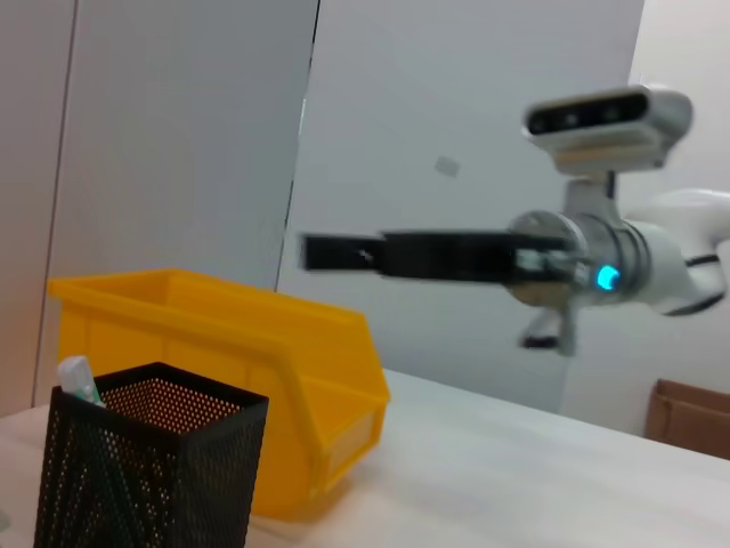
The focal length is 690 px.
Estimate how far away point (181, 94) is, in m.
0.674
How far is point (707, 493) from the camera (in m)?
0.640
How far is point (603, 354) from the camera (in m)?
2.775
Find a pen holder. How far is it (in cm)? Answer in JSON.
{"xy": [146, 469], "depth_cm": 29.0}
